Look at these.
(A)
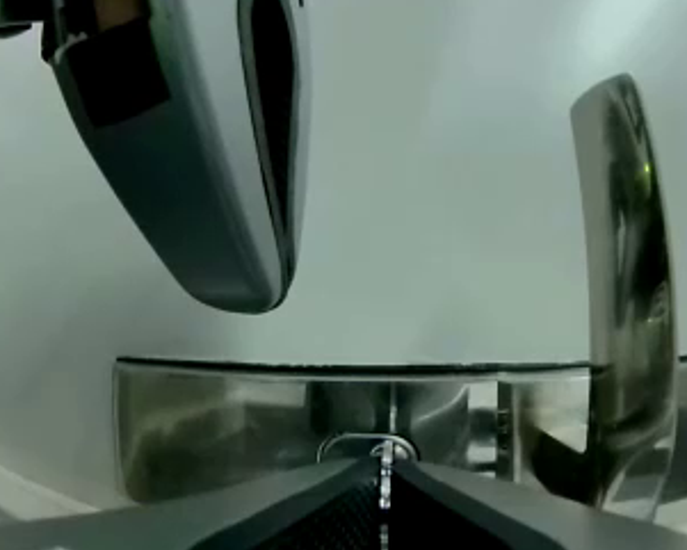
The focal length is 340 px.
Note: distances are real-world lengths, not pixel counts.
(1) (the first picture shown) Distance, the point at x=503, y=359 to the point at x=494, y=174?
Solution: Somewhere around 85 millimetres.
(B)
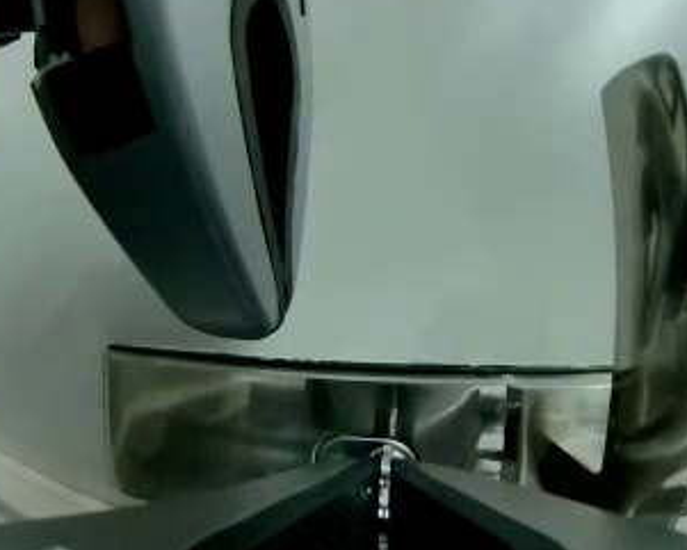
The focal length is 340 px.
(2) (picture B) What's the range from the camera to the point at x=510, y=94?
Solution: About 135 millimetres.
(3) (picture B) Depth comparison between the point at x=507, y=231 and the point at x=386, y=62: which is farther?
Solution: The more distant is the point at x=386, y=62.
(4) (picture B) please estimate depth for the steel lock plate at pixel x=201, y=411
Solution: The steel lock plate at pixel x=201, y=411 sits about 135 millimetres away.
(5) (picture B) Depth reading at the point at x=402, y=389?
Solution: That's 118 millimetres.
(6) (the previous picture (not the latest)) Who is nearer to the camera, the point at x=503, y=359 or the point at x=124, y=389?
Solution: It's the point at x=503, y=359.
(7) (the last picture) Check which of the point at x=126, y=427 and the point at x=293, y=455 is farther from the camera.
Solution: The point at x=126, y=427 lies farther out.
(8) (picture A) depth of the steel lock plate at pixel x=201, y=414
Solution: It's roughly 142 millimetres from the lens.
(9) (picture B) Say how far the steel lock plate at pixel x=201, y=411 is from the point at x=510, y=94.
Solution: I get 193 millimetres.
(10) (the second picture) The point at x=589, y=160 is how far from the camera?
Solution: Close to 123 millimetres.
